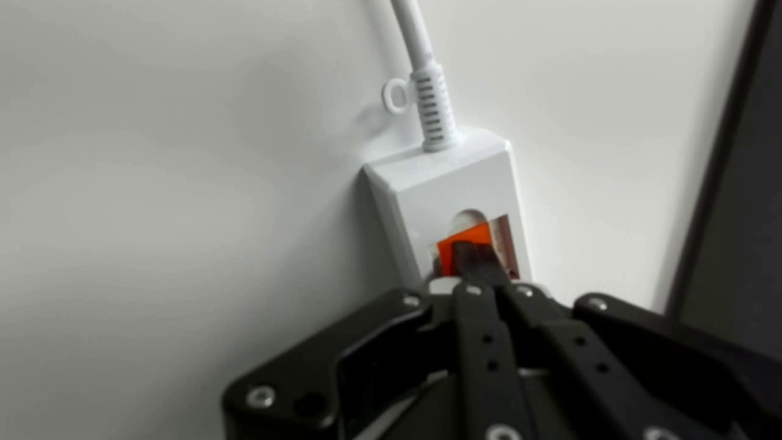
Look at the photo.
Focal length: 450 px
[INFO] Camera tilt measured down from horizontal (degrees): 64
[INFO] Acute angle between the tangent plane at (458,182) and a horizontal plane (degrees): 4
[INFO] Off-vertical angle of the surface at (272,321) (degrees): 90
